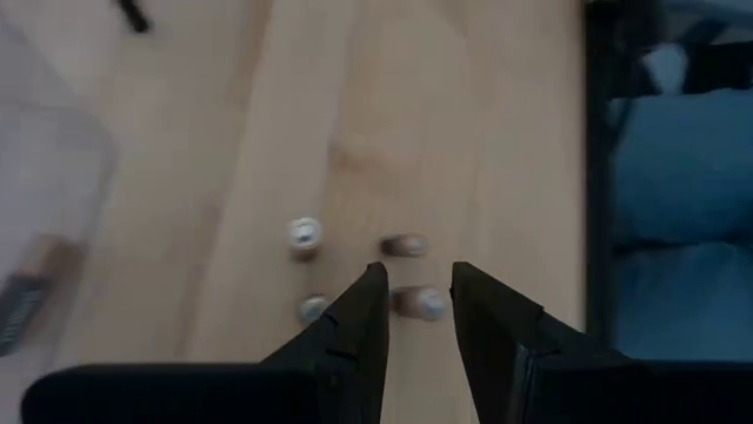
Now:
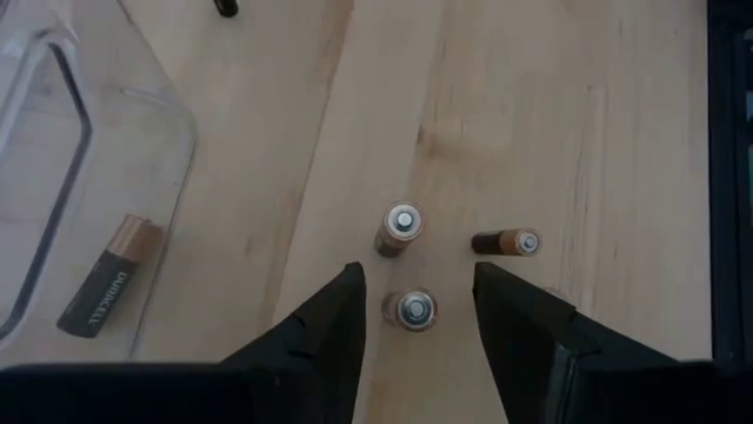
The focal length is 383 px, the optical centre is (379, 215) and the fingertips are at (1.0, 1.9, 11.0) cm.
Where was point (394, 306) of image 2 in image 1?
[297, 309]
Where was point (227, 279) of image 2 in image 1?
[147, 292]
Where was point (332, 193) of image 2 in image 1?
[249, 205]
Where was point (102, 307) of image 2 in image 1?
[14, 326]
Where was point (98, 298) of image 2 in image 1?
[6, 318]
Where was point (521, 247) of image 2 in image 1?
[411, 250]
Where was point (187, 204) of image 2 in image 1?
[104, 221]
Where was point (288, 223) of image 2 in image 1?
[207, 236]
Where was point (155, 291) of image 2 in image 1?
[73, 306]
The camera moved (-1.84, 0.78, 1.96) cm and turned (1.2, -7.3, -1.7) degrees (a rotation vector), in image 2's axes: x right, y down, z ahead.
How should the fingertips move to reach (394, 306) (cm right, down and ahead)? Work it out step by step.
Same point in image 1: (297, 309)
Lens distortion: small
Corrected for the turn = (297, 309) rotated by (-1.2, 7.3, 1.7) degrees = (344, 314)
Shift in x = 344 - 394 = -50 px
Pixels from centre = 344 - 379 = -35 px
Depth = (focal length · move right - pixels from centre · move ahead) / shift = (383 · (-1.84) - (-35) · 1.96) / (-50) = (-704.72 - (-68.6)) / (-50) = -636.12 / (-50) = 12.7 cm
Right of the camera = (x - centre x) · depth / focal length = (394 - 379) · 12.7 / 383 = 0.5 cm
Down from the camera = (y - centre y) · depth / focal length = (306 - 215) · 12.7 / 383 = 3.0 cm
From the fingertips = (right, down, depth) - fingertips = (0.5, 3.0, 12.7) - (1.0, 1.9, 11.0) = (-0.5, 1.1, 1.7) cm
Between the fingers? maybe
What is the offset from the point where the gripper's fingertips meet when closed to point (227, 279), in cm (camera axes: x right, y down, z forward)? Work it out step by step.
Same point in image 1: (147, 292)
Lens distortion: small, but the shift is too small to rely on once the turn is undone
Depth by eye ≈ 16.5 cm
Right of the camera = (x - centre x) · depth / focal length = (227 - 379) · 16.5 / 383 = -6.5 cm
Down from the camera = (y - centre y) · depth / focal length = (279 - 215) · 16.5 / 383 = 2.8 cm
From the fingertips = (right, down, depth) - fingertips = (-6.5, 2.8, 16.5) - (1.0, 1.9, 11.0) = (-7.5, 0.9, 5.5) cm
Between the fingers? no
